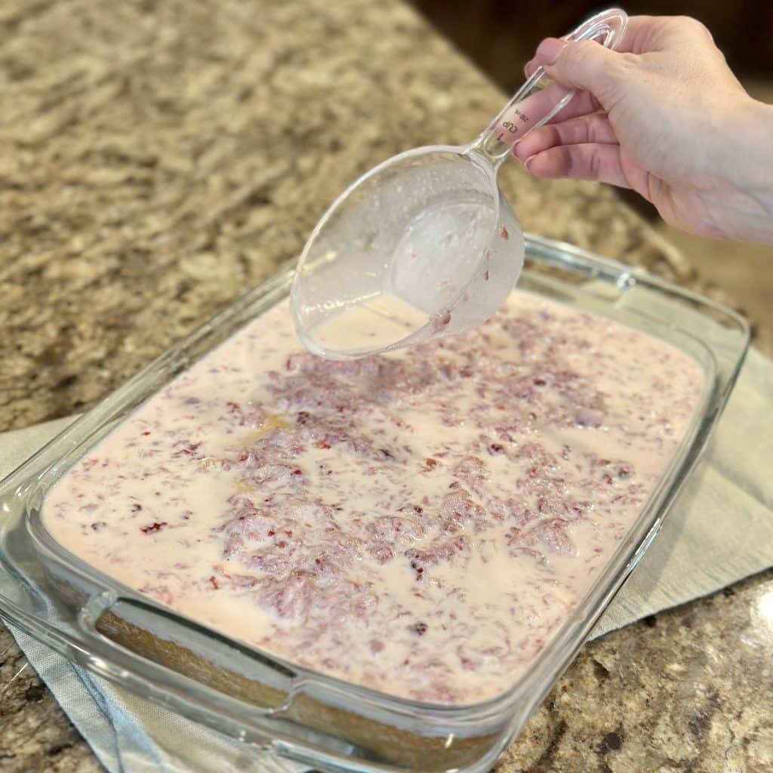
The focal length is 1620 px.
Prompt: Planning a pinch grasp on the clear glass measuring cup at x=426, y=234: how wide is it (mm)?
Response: 80mm.

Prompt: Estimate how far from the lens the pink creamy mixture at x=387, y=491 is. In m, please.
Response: 0.63m.

